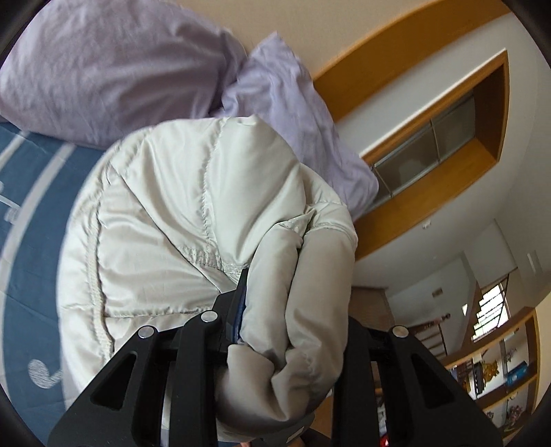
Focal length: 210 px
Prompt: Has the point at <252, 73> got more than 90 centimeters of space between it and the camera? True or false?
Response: false

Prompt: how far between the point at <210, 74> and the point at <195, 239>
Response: 38.4 centimeters

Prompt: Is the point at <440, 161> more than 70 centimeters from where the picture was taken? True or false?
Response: true

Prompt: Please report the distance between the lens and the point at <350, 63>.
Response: 38.9 centimeters

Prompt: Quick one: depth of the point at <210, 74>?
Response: 34.1 centimeters

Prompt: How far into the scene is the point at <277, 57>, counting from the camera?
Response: 33.7 centimeters

